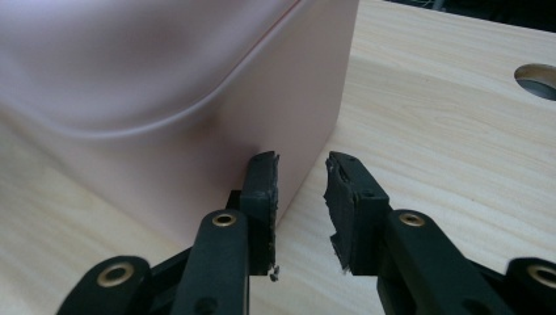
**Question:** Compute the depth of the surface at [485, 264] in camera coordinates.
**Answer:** 0.16 m

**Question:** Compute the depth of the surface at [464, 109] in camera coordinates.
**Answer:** 0.23 m

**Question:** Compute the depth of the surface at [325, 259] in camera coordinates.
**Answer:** 0.16 m

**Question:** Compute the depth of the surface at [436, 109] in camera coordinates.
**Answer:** 0.23 m

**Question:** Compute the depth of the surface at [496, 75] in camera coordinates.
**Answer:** 0.25 m

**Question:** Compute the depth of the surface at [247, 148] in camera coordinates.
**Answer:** 0.09 m

